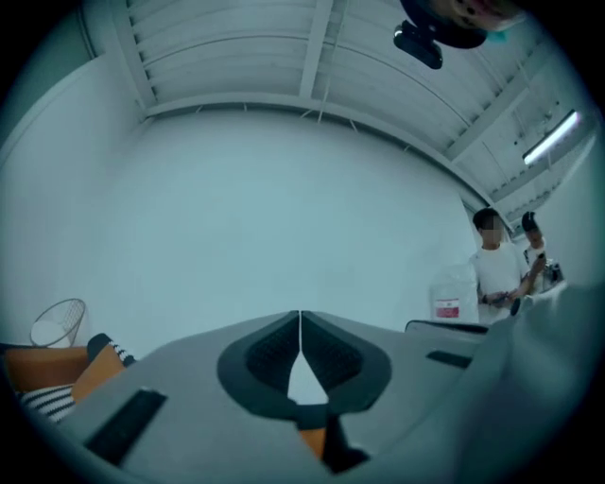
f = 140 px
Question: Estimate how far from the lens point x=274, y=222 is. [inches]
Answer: 27.0 in

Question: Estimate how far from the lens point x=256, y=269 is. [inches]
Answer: 23.5 in

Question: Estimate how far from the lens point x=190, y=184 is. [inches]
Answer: 27.0 in

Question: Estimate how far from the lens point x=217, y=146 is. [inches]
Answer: 32.0 in

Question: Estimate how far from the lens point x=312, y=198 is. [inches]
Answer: 30.4 in

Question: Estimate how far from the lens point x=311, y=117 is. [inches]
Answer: 43.5 in

